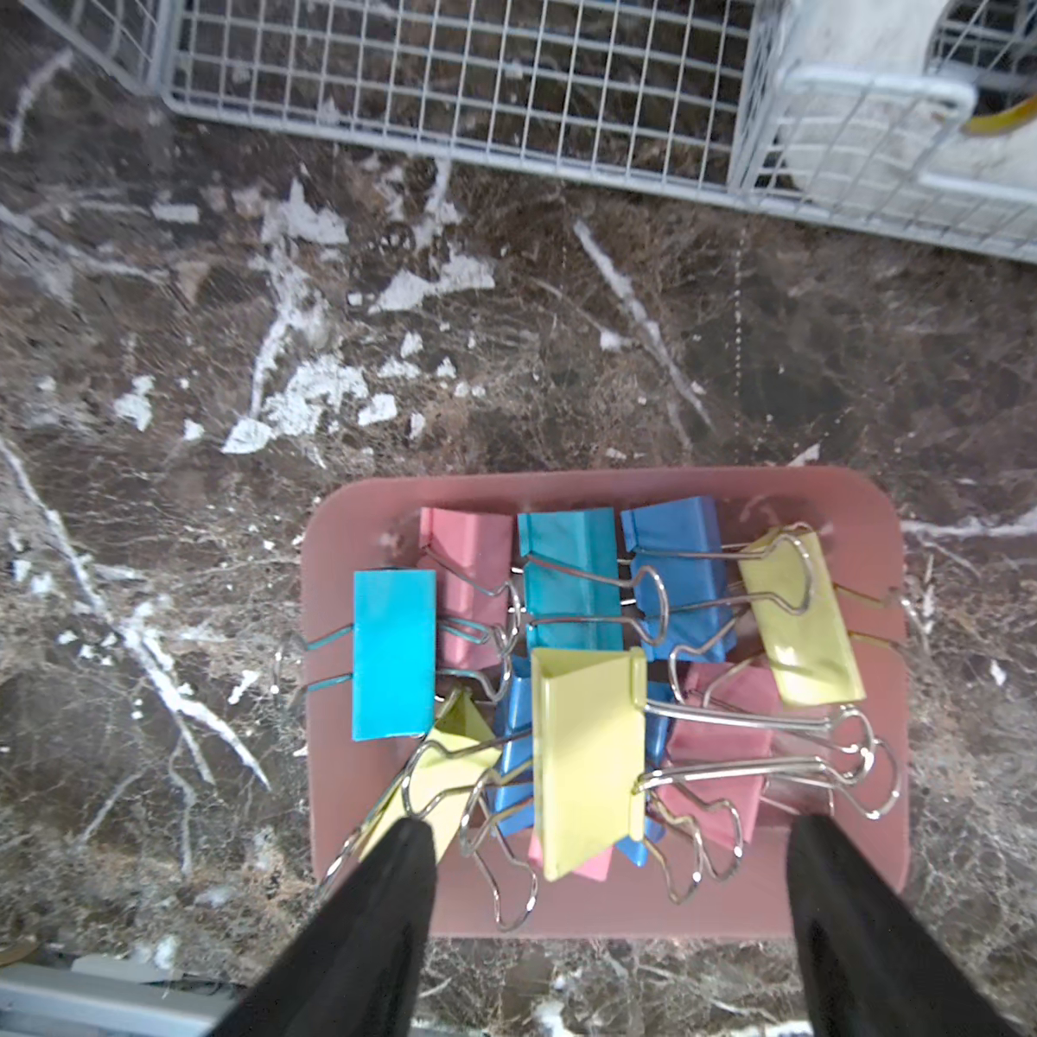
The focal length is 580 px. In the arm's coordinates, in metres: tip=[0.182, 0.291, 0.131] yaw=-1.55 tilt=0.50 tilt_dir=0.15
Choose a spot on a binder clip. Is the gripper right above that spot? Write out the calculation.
Binder clip: at (569, 542)
Spot straight below the gripper: (624, 722)
Gap right in the image ≈ -0.020 m
Gap up in the image ≈ 0.046 m
Image right, in the arm's axes = (cos(yaw), sin(yaw)) = (cos(-1.55), sin(-1.55)) = (0.021, -1.000)
Image up, in the arm's axes = (-sin(yaw), cos(yaw)) = (1.000, 0.021)
Move = gap right × image right + gap up × image up = -0.020 × (0.021, -1.000) + 0.046 × (1.000, 0.021) = (0.046, 0.021) m
Goal = tip + move = (0.182, 0.291) + (0.046, 0.021) = (0.228, 0.312) m
Length of the move = √(0.046² + 0.021²) = 0.051 m
Lined up (within 0.02 m)? 0.051 ≥ 0.02, so no
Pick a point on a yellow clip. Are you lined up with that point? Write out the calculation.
Yellow clip: at (586, 685)
Spot straight below the gripper: (624, 722)
Gap right in the image ≈ -0.011 m
Gap up in the image ≈ 0.011 m
Image right, in the arm's axes = (cos(yaw), sin(yaw)) = (cos(-1.55), sin(-1.55)) = (0.021, -1.000)
Image up, in the arm's axes = (-sin(yaw), cos(yaw)) = (1.000, 0.021)
Move = gap right × image right + gap up × image up = -0.011 × (0.021, -1.000) + 0.011 × (1.000, 0.021) = (0.011, 0.011) m
Goal = tip + move = (0.182, 0.291) + (0.011, 0.011) = (0.193, 0.302) m
Length of the move = √(0.011² + 0.011²) = 0.016 m
Lined up (within 0.02 m)? 0.016 < 0.02, so yes
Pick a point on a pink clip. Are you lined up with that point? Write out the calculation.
Pink clip: at (465, 537)
Spot straight below the gripper: (624, 722)
Gap right in the image ≈ -0.055 m
Gap up in the image ≈ 0.048 m
Image right, in the arm's axes = (cos(yaw), sin(yaw)) = (cos(-1.55), sin(-1.55)) = (0.021, -1.000)
Image up, in the arm's axes = (-sin(yaw), cos(yaw)) = (1.000, 0.021)
Move = gap right × image right + gap up × image up = -0.055 × (0.021, -1.000) + 0.048 × (1.000, 0.021) = (0.047, 0.056) m
Goal = tip + move = (0.182, 0.291) + (0.047, 0.056) = (0.229, 0.347) m
Length of the move = √(0.047² + 0.056²) = 0.073 m
Lined up (within 0.02 m)? 0.073 ≥ 0.02, so no
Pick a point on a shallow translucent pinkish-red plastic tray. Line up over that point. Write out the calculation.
Shallow translucent pinkish-red plastic tray: at (372, 534)
Spot straight below the gripper: (624, 722)
Gap right in the image ≈ -0.086 m
Gap up in the image ≈ 0.049 m
Image right, in the arm's axes = (cos(yaw), sin(yaw)) = (cos(-1.55), sin(-1.55)) = (0.021, -1.000)
Image up, in the arm's axes = (-sin(yaw), cos(yaw)) = (1.000, 0.021)
Move = gap right × image right + gap up × image up = -0.086 × (0.021, -1.000) + 0.049 × (1.000, 0.021) = (0.047, 0.087) m
Goal = tip + move = (0.182, 0.291) + (0.047, 0.087) = (0.229, 0.378) m
Length of the move = √(0.047² + 0.087²) = 0.099 m
Lined up already (within 0.02 m)? 0.099 ≥ 0.02, so no
